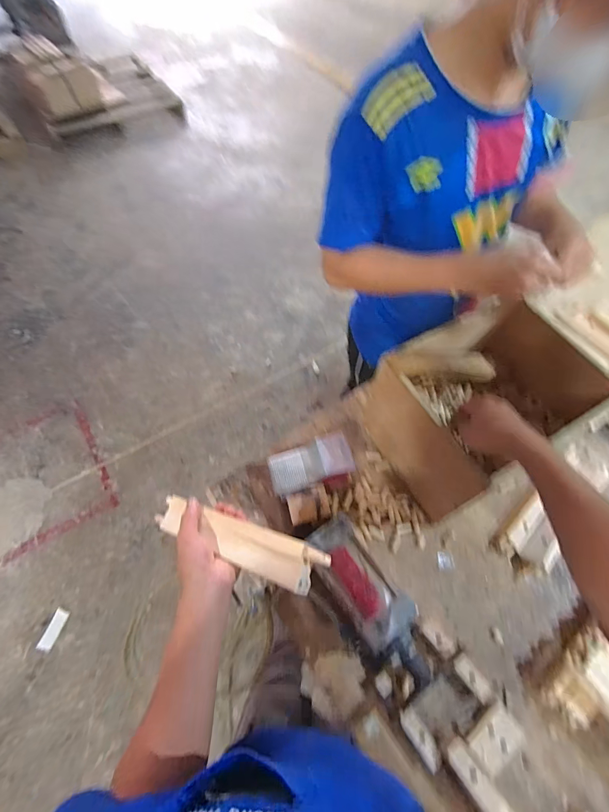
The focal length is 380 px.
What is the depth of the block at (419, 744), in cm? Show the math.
Edges: (401, 711), (439, 770)
True size ~ 10.4 cm
Apparent size = sqrt((439 - 401)**2 + (770 - 711)**2) = 70 px
Depth = focal length * true size / apparent size = 380 * 10.4 / 70 = 56.5 cm
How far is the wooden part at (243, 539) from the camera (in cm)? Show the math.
Edges: (167, 497), (327, 568)
True size ~ 24.6 cm
Apparent size = sqrt((327 - 167)**2 + (568 - 497)**2) = 175 px
Depth = focal length * true size / apparent size = 380 * 24.6 / 175 = 53.4 cm
